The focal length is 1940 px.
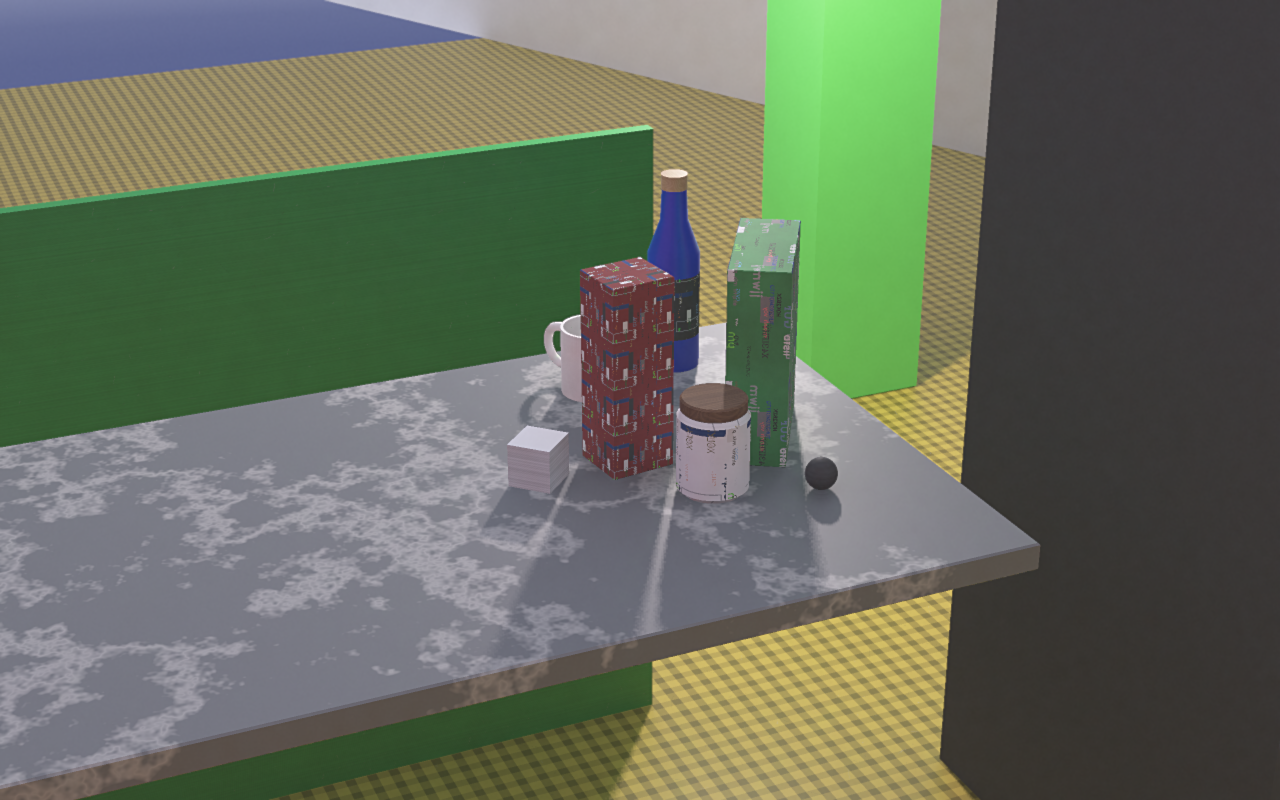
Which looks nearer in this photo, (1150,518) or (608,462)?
(608,462)

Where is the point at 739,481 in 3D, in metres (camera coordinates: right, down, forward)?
(0.100, 0.082, 1.945)

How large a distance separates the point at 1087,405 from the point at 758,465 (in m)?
0.531

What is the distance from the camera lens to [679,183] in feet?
7.110

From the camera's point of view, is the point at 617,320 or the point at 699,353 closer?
the point at 617,320

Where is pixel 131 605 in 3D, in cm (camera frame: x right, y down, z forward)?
(-46.4, 18.7, 177.1)

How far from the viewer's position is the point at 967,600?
2.692 metres

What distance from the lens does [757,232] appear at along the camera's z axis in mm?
2040

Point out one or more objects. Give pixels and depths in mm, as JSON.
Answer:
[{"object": "box", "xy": [627, 366], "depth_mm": 1953}, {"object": "ball", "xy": [821, 473], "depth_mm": 1957}]

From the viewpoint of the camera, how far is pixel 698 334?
2251mm

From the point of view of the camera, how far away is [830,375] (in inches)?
155.22

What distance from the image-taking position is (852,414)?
2.142 metres

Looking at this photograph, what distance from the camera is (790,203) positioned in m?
3.874

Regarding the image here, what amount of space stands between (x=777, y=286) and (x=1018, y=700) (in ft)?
3.039

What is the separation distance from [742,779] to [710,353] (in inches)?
30.96

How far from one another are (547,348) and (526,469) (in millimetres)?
285

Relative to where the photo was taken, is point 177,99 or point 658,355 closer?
point 658,355

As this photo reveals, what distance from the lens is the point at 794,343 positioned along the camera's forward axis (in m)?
2.081
